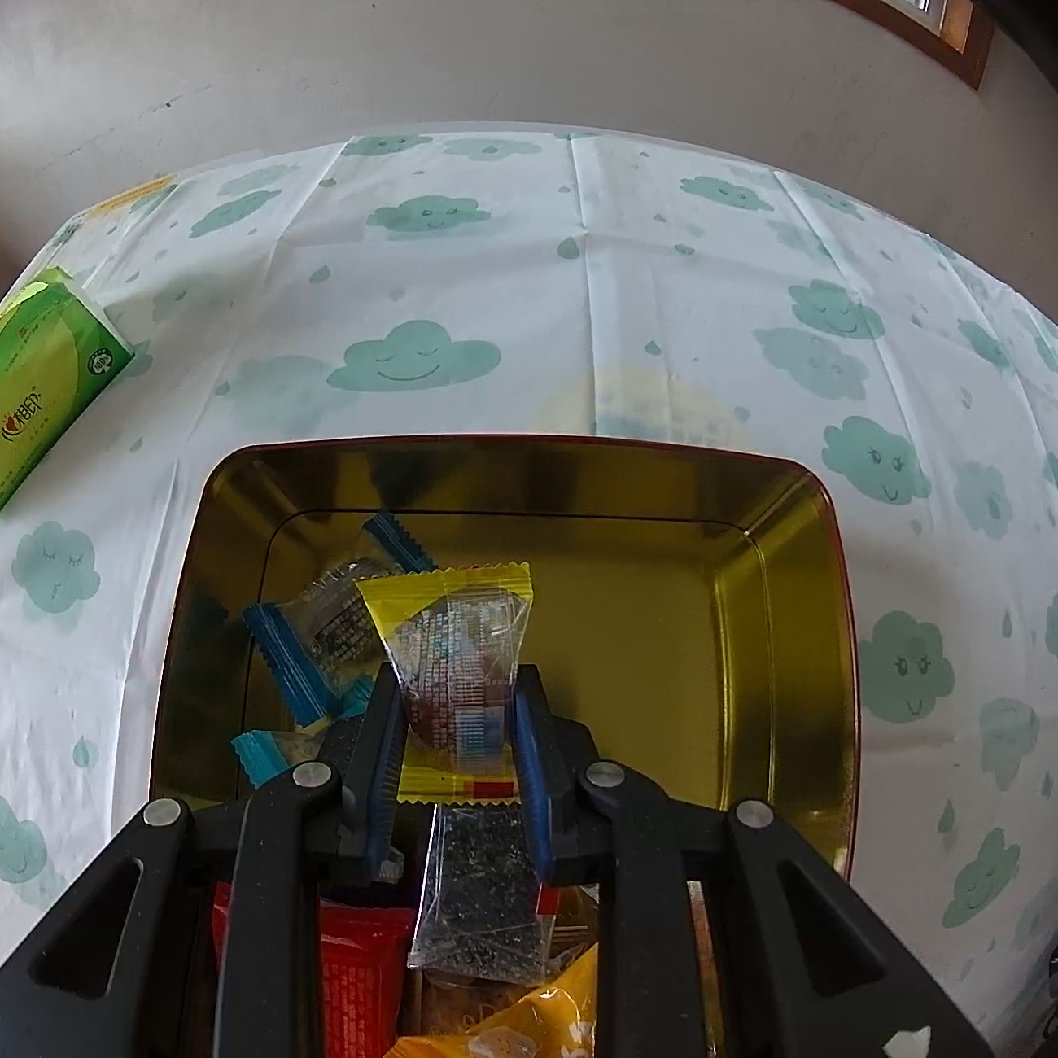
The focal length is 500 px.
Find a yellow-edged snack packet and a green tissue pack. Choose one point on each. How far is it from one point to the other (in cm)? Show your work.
Yellow-edged snack packet: at (451, 630), depth ≈ 11.1 cm
Green tissue pack: at (62, 351), depth ≈ 18.3 cm
Gap across the image ≈ 23.7 cm
Depth gap = 18.3 − 11.1 = 7.2 cm
Straight-line distance = √(gap across the image² + depth gap²) = √(23.7² + 7.2²) = 24.8 cm
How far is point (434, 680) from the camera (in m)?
0.108
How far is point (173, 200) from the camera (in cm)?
30.1
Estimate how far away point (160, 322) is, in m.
0.232
